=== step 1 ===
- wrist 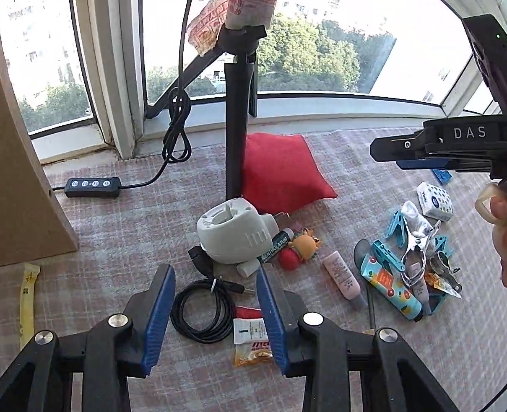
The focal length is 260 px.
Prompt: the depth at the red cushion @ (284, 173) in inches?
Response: 10.6

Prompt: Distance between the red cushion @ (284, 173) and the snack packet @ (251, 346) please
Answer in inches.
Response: 6.8

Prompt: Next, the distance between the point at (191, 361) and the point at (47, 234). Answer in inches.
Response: 7.0

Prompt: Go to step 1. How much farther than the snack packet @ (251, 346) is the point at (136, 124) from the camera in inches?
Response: 2.8

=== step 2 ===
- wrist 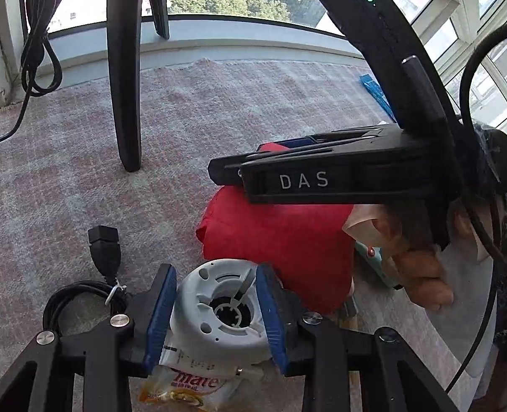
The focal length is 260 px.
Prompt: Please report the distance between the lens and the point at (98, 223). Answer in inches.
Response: 5.6

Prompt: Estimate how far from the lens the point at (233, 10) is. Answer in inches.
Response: 10.6

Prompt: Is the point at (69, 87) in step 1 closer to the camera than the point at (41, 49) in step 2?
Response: No

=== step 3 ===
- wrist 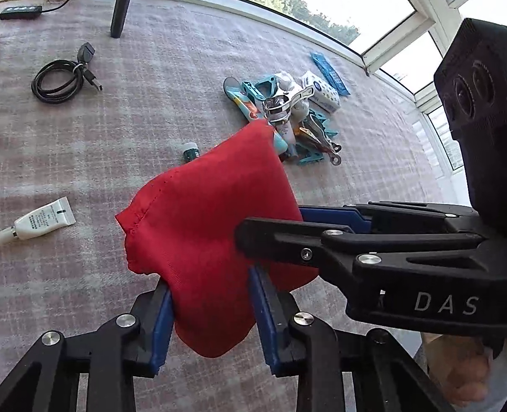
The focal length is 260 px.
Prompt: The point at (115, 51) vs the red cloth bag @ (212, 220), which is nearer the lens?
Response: red cloth bag @ (212, 220)

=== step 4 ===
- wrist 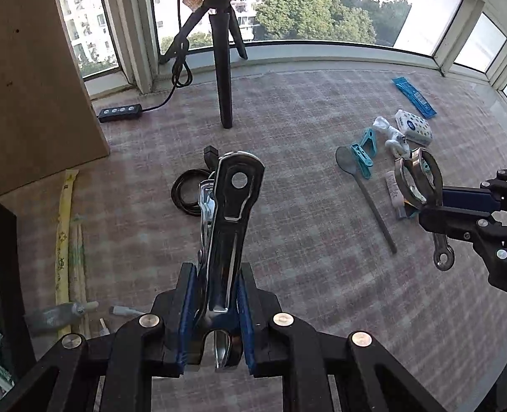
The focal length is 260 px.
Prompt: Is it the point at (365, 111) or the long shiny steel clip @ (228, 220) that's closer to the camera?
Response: long shiny steel clip @ (228, 220)

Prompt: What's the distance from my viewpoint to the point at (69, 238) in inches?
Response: 9.7

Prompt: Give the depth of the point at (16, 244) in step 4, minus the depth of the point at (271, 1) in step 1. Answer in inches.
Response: 3.6

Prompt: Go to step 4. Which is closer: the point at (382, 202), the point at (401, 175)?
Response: point at (401, 175)

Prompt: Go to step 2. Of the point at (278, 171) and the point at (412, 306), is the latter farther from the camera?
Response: Yes

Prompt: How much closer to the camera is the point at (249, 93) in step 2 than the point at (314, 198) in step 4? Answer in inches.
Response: 2.6

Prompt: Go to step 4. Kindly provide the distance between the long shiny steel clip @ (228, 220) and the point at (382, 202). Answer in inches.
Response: 12.0

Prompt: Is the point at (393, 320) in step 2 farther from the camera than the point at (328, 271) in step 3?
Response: Yes

